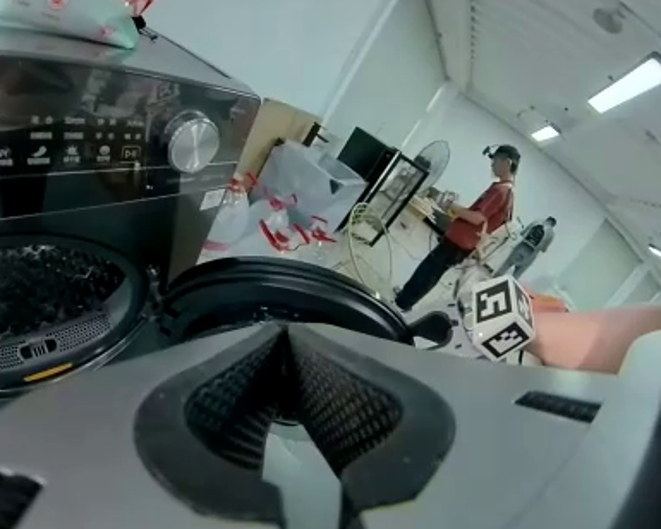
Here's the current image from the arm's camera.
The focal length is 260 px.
Q1. Need the farther of point x=320, y=158 and point x=483, y=23 from the camera. Reply in plain English.
A1. Between point x=320, y=158 and point x=483, y=23, the more distant from the lens is point x=483, y=23.

Q2. Compute the depth of the door near x=277, y=284 in camera coordinates. (in m) A rough figure will do. Reply in plain English.
A2. The door near x=277, y=284 has a depth from the camera of 0.3 meters.

Q3. Give me the depth of point x=91, y=349. (in m) A rough figure will do. Reply in plain English.
A3. The camera is separated from point x=91, y=349 by 0.4 meters.

Q4. Checking: how far is point x=91, y=349 from the door near x=277, y=284? (in m) A rough figure will do. Reply in plain English.
A4. Point x=91, y=349 and the door near x=277, y=284 sit about 0.4 meters from each other.

Q5. What's the distance from my viewpoint to point x=102, y=24? (in m) A rough figure will do. Reply in plain English.
A5. In this image, the depth of point x=102, y=24 is roughly 0.1 meters.

Q6. Give me the range from the camera to point x=493, y=67. (in m) A rough figure will do. Reply in plain English.
A6. Point x=493, y=67 sits 2.8 meters from the camera.

Q7. ok so point x=357, y=115 and point x=265, y=198, which one is further away from the camera in this shot
Reply in plain English.
A7. Comparing point x=265, y=198 and point x=357, y=115, the more distant object is point x=357, y=115.

